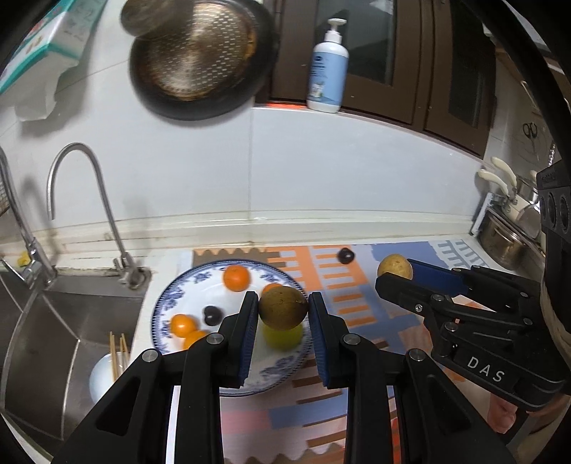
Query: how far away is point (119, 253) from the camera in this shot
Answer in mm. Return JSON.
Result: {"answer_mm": 353}
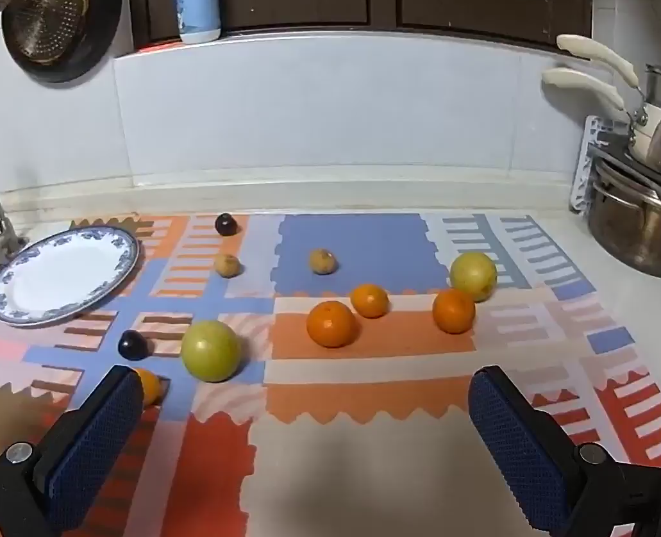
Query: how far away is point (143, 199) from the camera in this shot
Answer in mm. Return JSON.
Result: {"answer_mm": 545}
